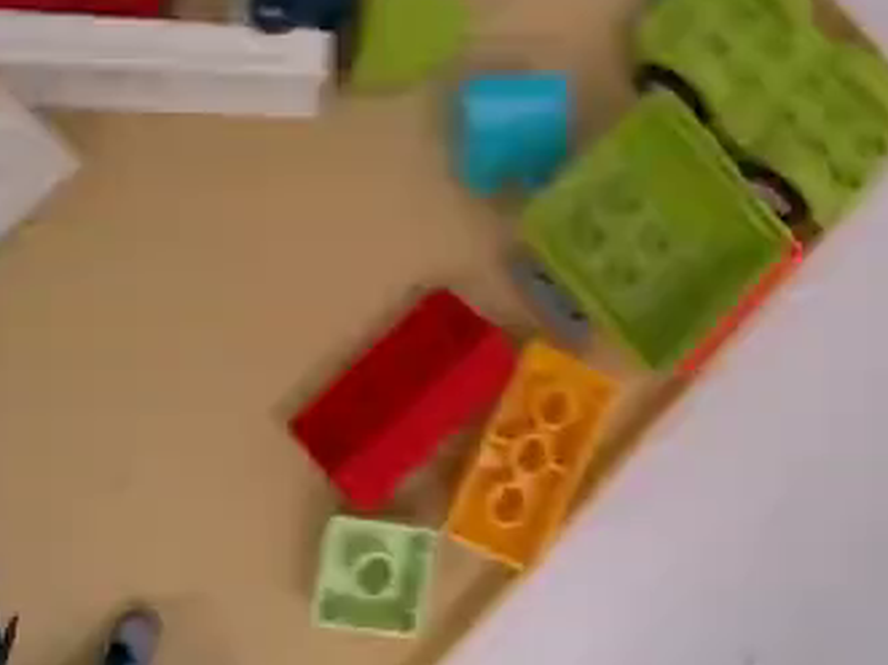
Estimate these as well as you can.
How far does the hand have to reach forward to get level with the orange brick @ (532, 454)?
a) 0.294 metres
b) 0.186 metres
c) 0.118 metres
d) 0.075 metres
b
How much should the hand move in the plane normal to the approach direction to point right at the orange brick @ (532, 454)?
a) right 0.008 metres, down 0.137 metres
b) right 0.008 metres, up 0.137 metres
a
